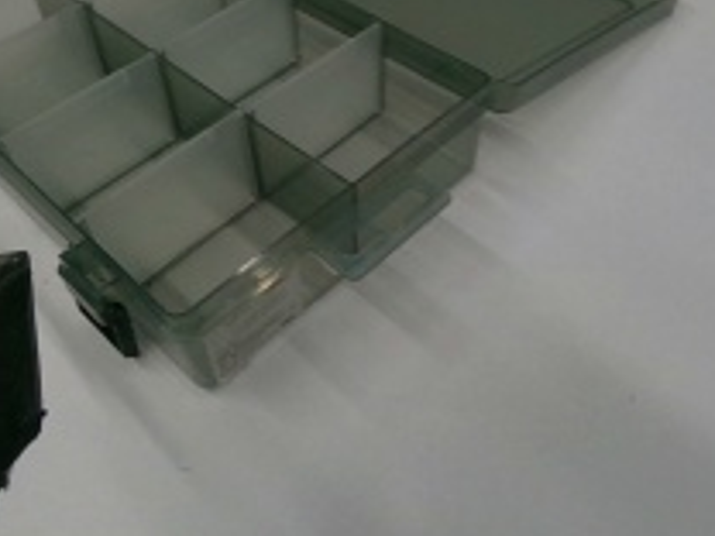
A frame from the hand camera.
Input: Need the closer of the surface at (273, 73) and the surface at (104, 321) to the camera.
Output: surface at (104, 321)
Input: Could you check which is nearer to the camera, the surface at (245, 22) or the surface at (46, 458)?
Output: surface at (46, 458)
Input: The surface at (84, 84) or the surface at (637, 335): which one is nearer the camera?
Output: surface at (637, 335)
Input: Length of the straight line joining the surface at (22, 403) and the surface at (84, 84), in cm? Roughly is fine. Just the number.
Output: 24
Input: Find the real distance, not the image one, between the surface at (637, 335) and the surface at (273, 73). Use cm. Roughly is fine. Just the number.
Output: 17
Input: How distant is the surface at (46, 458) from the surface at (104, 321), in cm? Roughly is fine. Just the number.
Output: 4
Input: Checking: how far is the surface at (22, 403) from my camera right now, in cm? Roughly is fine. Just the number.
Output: 8
